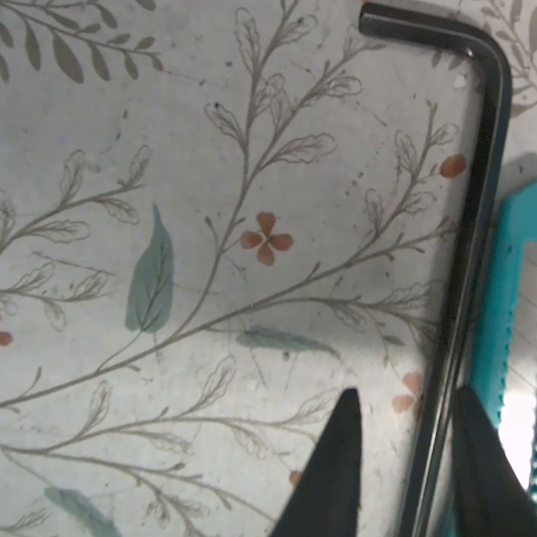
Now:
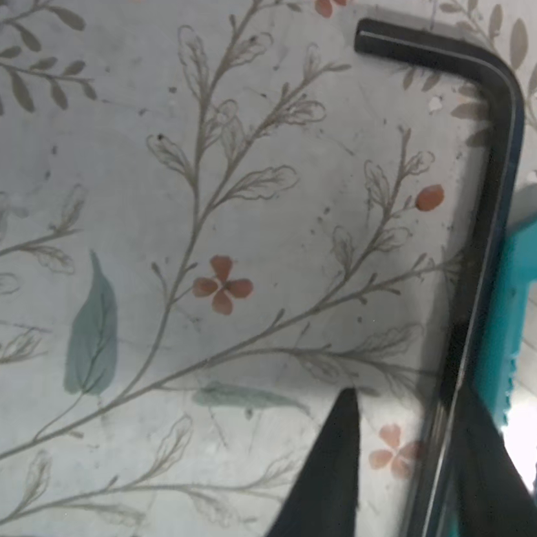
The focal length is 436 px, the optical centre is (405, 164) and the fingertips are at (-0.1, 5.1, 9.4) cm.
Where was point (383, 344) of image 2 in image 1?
[407, 297]
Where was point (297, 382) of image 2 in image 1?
[329, 329]
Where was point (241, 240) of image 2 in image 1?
[284, 199]
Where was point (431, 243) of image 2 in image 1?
[452, 207]
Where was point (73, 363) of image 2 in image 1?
[133, 303]
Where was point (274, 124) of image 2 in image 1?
[316, 96]
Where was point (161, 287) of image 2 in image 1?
[213, 238]
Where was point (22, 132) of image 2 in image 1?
[99, 98]
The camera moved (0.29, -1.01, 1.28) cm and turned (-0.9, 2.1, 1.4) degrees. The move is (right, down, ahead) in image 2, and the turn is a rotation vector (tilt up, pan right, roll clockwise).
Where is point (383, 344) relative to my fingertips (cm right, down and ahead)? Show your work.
In image 1: (407, 297)
Lens distortion: small
With the camera's turn undone = (407, 297) rotated by (0.9, -2.1, -1.4) degrees = (394, 290)
Shift in y = 290 − 344 = -54 px
Pixels from centre = 290 − 164 = 126 px
Depth = (focal length × move down − pixels from centre × move ahead) / shift = (436 × (-1.01) − 126 × 1.28) / (-54) = (-440.36 − 161.28) / (-54) = -601.64 / (-54) = 11.1 cm
Right of the camera ≈ -0.6 cm
Down from the camera ≈ 4.3 cm
From the fingertips = (right, down, depth) − fingertips = (-0.6, 4.3, 11.1) − (-0.1, 5.1, 9.4) = (-0.5, -0.8, 1.7) cm
Is that point where the fingertips would close? no
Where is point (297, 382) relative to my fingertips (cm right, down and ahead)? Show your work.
In image 1: (329, 329)
Lens distortion: small
With the camera's turn undone = (329, 329) rotated by (0.9, -2.1, -1.4) degrees = (317, 324)
Shift in y = 324 − 382 = -58 px
Pixels from centre = 324 − 164 = 160 px
Depth = (focal length × move down − pixels from centre × move ahead) / shift = (436 × (-1.01) − 160 × 1.28) / (-58) = (-440.36 − 204.8) / (-58) = -645.16 / (-58) = 11.1 cm
Right of the camera ≈ -2.8 cm
Down from the camera ≈ 5.2 cm
From the fingertips = (right, down, depth) − fingertips = (-2.8, 5.2, 11.1) − (-0.1, 5.1, 9.4) = (-2.7, 0.1, 1.7) cm
Is that point where the fingertips would close? maybe
